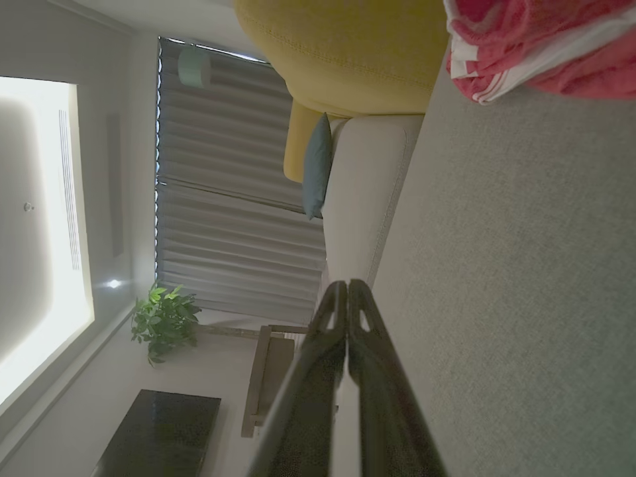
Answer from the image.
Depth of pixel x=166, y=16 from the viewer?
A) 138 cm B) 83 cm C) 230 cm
C)

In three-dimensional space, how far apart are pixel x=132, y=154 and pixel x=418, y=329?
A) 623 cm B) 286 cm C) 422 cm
C)

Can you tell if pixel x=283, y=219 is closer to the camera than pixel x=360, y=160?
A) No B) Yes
A)

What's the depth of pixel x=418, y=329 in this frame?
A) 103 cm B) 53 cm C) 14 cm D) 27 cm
D)

